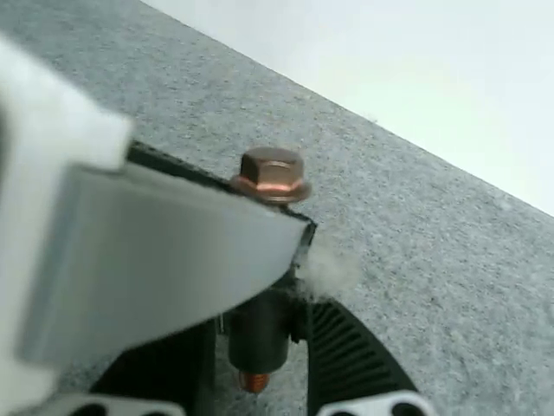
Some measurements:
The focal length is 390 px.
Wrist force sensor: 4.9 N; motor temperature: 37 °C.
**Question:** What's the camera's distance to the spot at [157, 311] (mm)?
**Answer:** I'd say 54 millimetres.

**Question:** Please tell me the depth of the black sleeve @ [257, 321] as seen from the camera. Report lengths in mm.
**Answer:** That's 111 millimetres.

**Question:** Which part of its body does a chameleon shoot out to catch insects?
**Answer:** A chameleon shoots out its long, sticky tongue to catch insects.

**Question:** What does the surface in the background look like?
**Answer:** It is a speckled grey surface that looks like felt, with a bright white area beyond its edge.

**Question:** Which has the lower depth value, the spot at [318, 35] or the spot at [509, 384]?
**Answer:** The spot at [509, 384] is the nearer one.

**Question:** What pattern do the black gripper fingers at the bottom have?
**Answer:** They have a row of ridges or ribs.

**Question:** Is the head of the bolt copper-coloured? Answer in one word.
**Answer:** Yes

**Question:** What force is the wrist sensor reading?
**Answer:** 4.9 N

